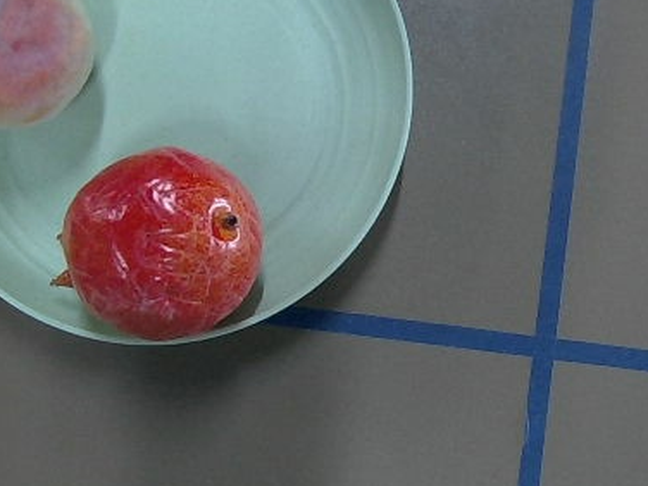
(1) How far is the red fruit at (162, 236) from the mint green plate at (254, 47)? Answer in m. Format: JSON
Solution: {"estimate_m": 0.127}
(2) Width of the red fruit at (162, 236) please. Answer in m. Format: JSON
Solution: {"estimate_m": 0.077}
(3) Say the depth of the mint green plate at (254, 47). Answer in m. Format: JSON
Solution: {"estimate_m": 0.387}
